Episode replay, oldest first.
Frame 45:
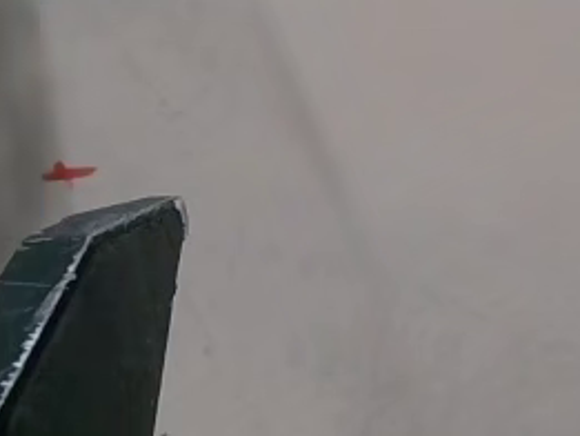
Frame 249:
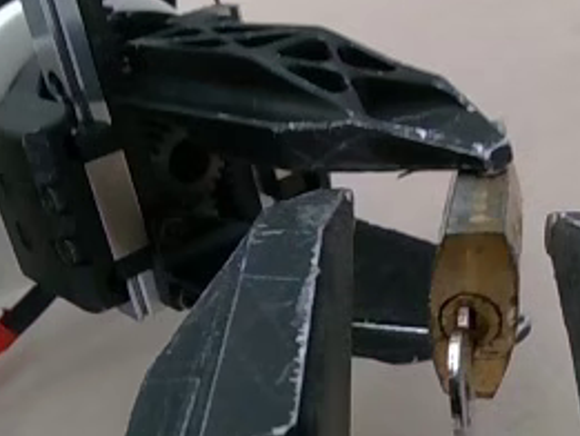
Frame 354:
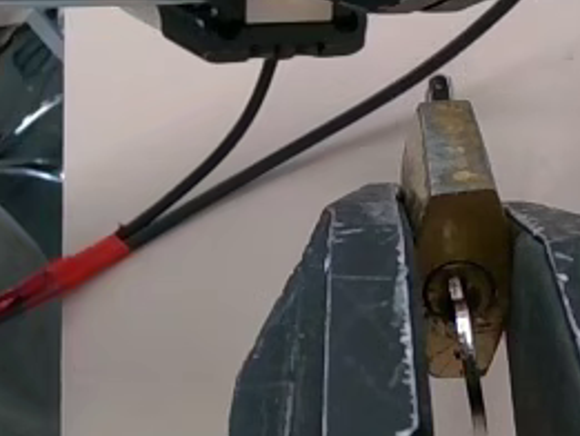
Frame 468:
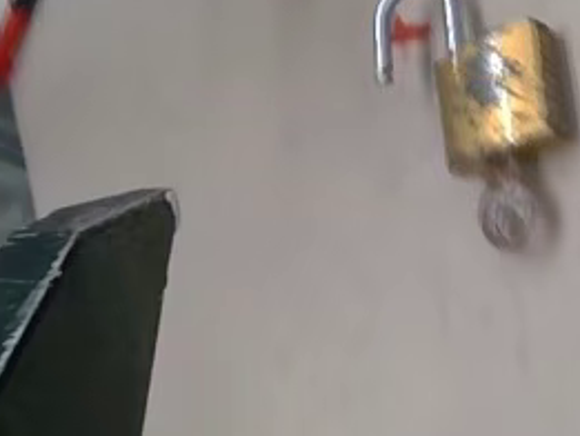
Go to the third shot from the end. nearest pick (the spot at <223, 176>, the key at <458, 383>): The key at <458, 383>.
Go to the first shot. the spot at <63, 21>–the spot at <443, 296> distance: 16.0 cm.
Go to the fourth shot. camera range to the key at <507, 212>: 15.6 cm.
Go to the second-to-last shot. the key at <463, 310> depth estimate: 8.8 cm.
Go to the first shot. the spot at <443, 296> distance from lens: 21.9 cm.
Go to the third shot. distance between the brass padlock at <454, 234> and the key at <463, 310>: 0.8 cm.
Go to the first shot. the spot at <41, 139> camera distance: 26.9 cm.
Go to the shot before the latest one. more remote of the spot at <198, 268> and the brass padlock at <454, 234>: The spot at <198, 268>.
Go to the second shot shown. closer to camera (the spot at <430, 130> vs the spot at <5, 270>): The spot at <430, 130>.
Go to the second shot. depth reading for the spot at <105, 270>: 15.8 cm.
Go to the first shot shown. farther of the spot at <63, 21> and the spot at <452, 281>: The spot at <63, 21>.
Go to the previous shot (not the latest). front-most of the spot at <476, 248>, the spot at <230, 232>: The spot at <476, 248>.
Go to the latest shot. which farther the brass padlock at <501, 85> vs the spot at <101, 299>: The brass padlock at <501, 85>.
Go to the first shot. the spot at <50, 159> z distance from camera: 26.4 cm.
